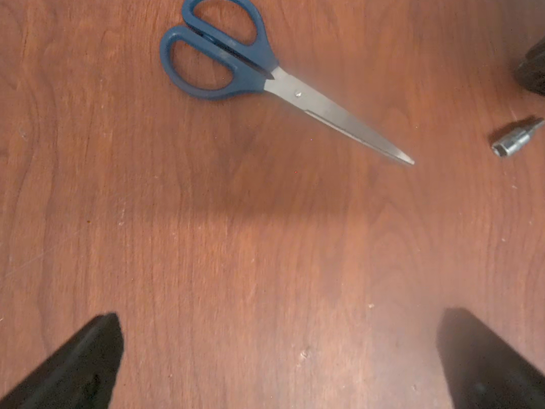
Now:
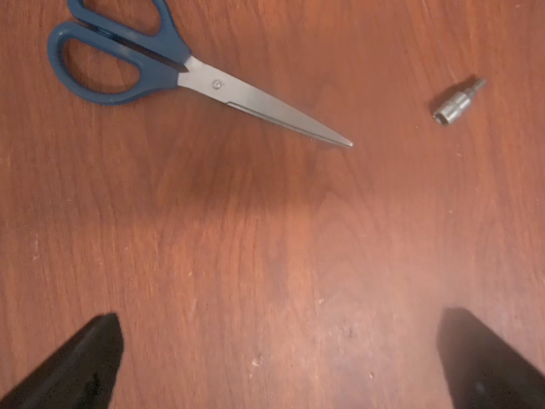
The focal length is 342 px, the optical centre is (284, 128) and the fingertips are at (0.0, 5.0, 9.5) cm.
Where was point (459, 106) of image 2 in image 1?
[518, 141]
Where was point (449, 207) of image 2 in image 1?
[502, 235]
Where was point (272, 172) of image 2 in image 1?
[337, 178]
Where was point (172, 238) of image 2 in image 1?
[241, 224]
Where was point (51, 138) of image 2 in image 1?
[148, 122]
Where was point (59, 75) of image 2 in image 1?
[165, 69]
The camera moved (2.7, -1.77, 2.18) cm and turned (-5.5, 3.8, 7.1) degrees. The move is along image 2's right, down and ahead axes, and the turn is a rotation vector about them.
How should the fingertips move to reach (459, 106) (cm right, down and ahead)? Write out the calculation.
Same point in image 1: (518, 141)
Lens distortion: small
Without the rotation = (518, 141) rotated by (5.5, -3.8, -7.1) degrees = (485, 82)
Shift in x = 485 - 459 = 26 px
Pixels from centre = 485 - 284 = 201 px
Depth = (focal length * move right - pixels from centre * move ahead) / shift = (342 * 2.7 - 201 * 2.18) / 26 = (923.4 - 438.18) / 26 = 485.22 / 26 = 18.7 cm
Right of the camera = (x - centre x) * depth / focal length = (459 - 284) * 18.7 / 342 = 9.6 cm
Down from the camera = (y - centre y) * depth / focal length = (106 - 128) * 18.7 / 342 = -1.2 cm
From the fingertips = (right, down, depth) - fingertips = (9.6, -1.2, 18.7) - (0.0, 5.0, 9.5) = (9.6, -6.2, 9.2) cm
Between the fingers? no
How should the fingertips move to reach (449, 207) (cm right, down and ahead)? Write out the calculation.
Same point in image 1: (502, 235)
Lens distortion: small
Without the rotation = (502, 235) rotated by (5.5, -3.8, -7.1) degrees = (476, 172)
Shift in y = 172 - 207 = -35 px
Pixels from centre = 172 - 128 = 44 px
Depth = (focal length * move down - pixels from centre * move ahead) / shift = (342 * (-1.77) - 44 * 2.18) / (-35) = (-605.34 - 95.92) / (-35) = -701.26 / (-35) = 20.0 cm
Right of the camera ~ 9.7 cm
Down from the camera ~ 4.3 cm
From the fingertips = (right, down, depth) - fingertips = (9.7, 4.3, 20.0) - (0.0, 5.0, 9.5) = (9.7, -0.7, 10.5) cm
Between the fingers? no
